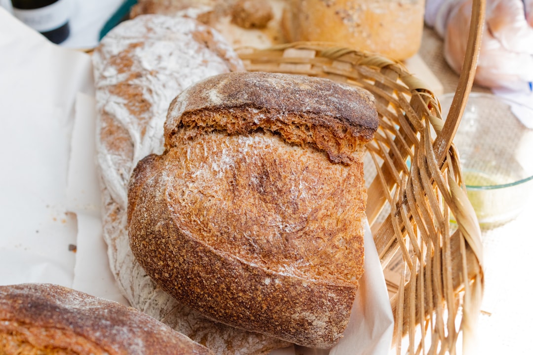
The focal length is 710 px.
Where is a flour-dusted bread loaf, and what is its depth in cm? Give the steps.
Location: (258, 202)
Edge pixels: (253, 330), (264, 74)
Size in the image = sqrt((264 - 253)^2 + (330 - 74)^2) = 256 px
Actual size: about 17.0 cm
Depth = focal length * actual size / size in the image = 710 * 17.0 / 256 = 47.1 cm
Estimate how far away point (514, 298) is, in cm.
58.0
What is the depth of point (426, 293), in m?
0.432
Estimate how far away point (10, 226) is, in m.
0.596
